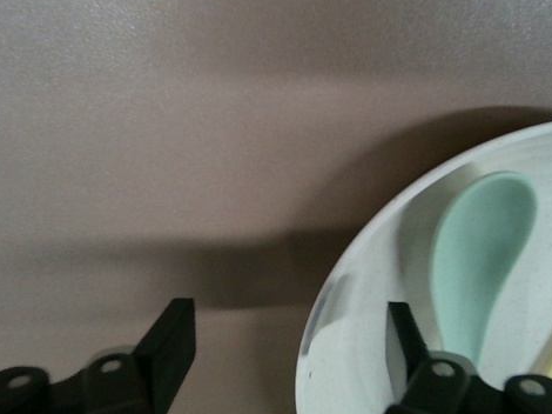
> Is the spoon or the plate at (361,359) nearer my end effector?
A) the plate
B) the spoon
A)
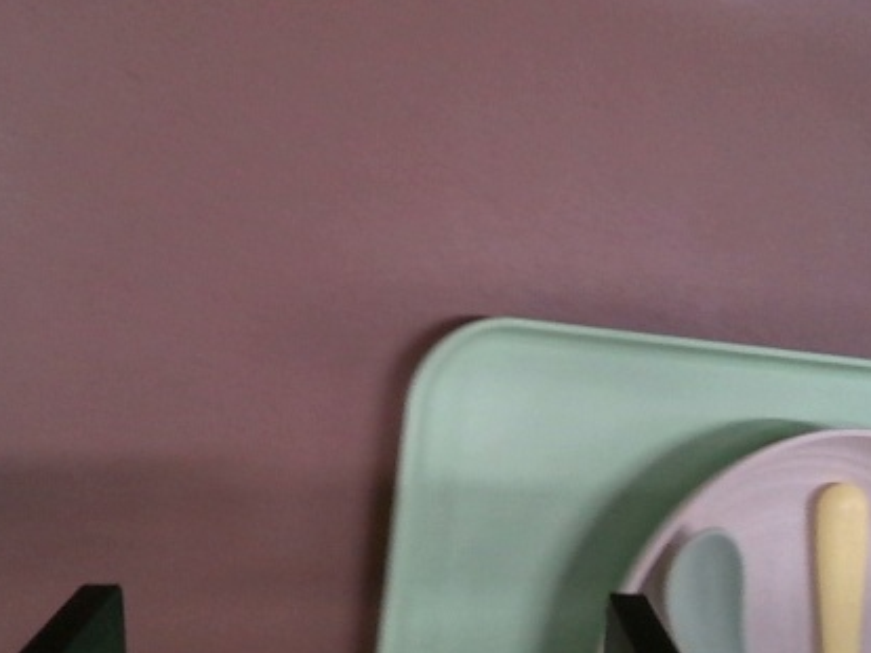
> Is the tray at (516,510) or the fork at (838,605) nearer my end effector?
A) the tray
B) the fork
A)
